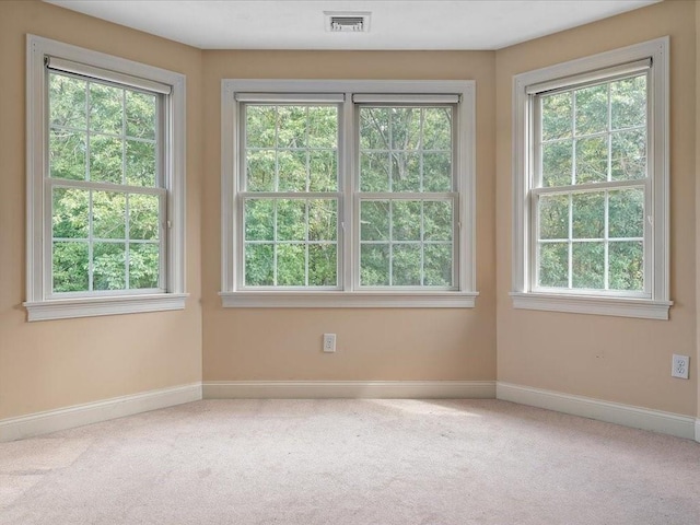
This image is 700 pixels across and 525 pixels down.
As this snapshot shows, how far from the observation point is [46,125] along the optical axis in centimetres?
328

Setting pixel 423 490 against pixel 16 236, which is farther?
pixel 16 236

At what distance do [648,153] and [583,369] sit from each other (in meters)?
1.41

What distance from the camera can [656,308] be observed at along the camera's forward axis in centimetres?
328

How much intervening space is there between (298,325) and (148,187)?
55.6 inches

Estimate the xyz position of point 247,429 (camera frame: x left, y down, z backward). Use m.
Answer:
(0.61, 1.00, -3.32)

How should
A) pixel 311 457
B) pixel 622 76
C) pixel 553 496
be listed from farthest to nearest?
pixel 622 76, pixel 311 457, pixel 553 496

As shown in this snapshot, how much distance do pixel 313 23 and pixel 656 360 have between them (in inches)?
116

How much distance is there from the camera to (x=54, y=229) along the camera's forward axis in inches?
132

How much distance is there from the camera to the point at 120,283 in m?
3.68

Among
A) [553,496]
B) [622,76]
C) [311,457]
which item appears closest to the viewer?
[553,496]

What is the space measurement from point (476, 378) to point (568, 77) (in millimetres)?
2179

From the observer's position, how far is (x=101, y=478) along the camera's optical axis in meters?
2.58

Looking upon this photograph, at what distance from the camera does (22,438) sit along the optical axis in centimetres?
316

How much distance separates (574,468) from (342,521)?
125 cm

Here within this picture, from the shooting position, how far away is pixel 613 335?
348 centimetres

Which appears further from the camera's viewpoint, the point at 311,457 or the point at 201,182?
the point at 201,182

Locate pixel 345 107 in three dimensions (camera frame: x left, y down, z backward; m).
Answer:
(0.04, -1.12, -4.02)

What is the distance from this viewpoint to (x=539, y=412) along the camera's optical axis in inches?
145

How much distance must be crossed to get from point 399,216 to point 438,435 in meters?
1.61

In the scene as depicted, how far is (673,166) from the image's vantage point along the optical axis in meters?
3.22

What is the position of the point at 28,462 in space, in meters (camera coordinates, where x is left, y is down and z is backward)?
(1.61, 1.00, -2.79)

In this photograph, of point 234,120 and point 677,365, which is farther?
point 234,120
